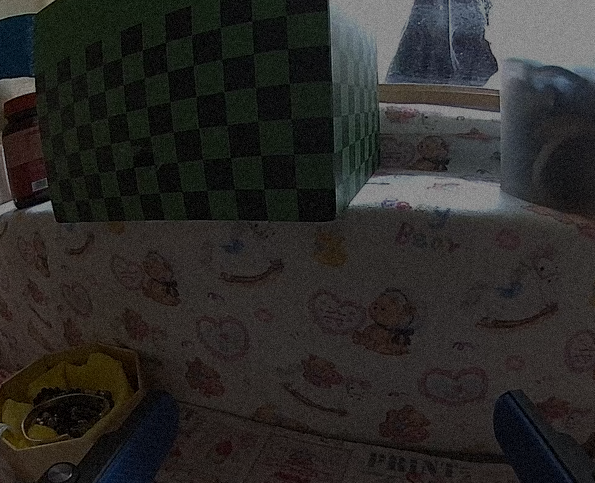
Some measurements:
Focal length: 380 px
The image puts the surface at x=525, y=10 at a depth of 13.8 cm.
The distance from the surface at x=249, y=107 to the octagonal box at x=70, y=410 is 21.9 cm.
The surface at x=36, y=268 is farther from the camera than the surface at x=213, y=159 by 11.5 cm.
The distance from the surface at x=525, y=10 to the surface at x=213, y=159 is 16.7 cm.
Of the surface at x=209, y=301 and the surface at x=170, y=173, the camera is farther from the surface at x=209, y=301.
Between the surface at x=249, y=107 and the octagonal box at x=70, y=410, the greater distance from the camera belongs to the octagonal box at x=70, y=410.
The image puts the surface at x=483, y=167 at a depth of 23.3 cm.
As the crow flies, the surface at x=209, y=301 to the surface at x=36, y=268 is 18.1 cm.
